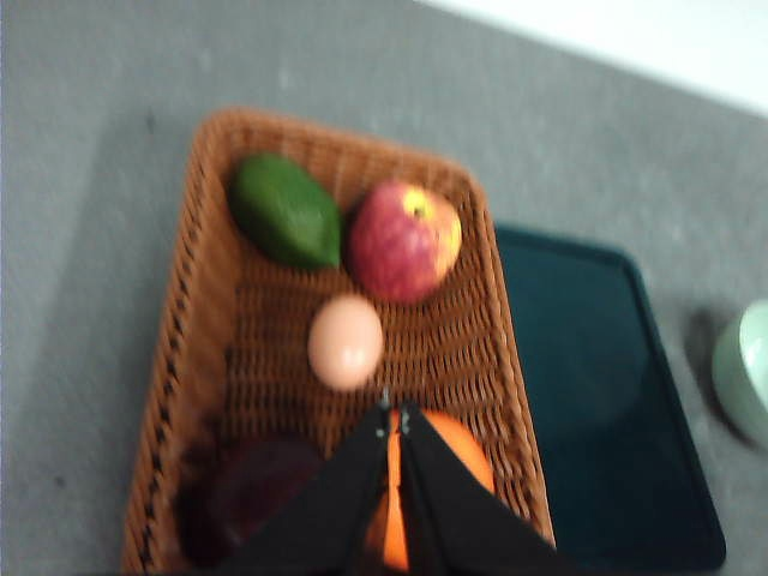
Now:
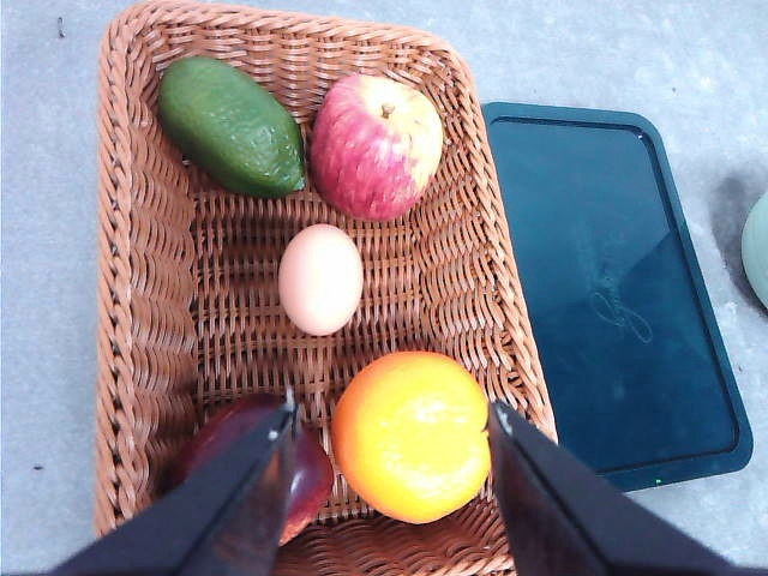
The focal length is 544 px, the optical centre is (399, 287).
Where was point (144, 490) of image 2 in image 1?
[172, 501]
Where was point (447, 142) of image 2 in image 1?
[462, 245]
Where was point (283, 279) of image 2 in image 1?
[313, 337]
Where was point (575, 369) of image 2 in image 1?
[563, 461]
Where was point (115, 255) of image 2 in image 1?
[183, 290]
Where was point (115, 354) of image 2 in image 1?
[170, 372]
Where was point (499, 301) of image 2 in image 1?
[501, 378]
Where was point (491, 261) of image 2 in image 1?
[495, 343]
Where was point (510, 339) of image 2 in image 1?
[509, 411]
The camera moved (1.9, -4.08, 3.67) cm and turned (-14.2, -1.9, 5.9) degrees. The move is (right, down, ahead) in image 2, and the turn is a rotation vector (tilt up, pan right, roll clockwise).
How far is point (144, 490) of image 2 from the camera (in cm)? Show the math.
In image 1: (172, 501)
Lens distortion: small
Corrected for the turn = (172, 501) rotated by (14.2, 1.9, -5.9) degrees = (222, 374)
Parallax in y = 374 - 490 = -116 px
Pixels from centre = 374 - 287 = 87 px
Depth = (focal length * move down - pixels from centre * move ahead) / parallax = (544 * (-4.08) - 87 * 3.67) / (-116) = (-2219.52 - 319.29) / (-116) = -2538.81 / (-116) = 21.9 cm
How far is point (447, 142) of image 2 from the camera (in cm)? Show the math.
In image 1: (462, 245)
Lens distortion: small
Corrected for the turn = (462, 245) rotated by (14.2, 1.9, -5.9) degrees = (472, 96)
Parallax in y = 96 - 142 = -46 px
Pixels from centre = 96 - 287 = -191 px
Depth = (focal length * move down - pixels from centre * move ahead) / parallax = (544 * (-4.08) - (-191) * 3.67) / (-46) = (-2219.52 - (-700.97)) / (-46) = -1518.55 / (-46) = 33.0 cm
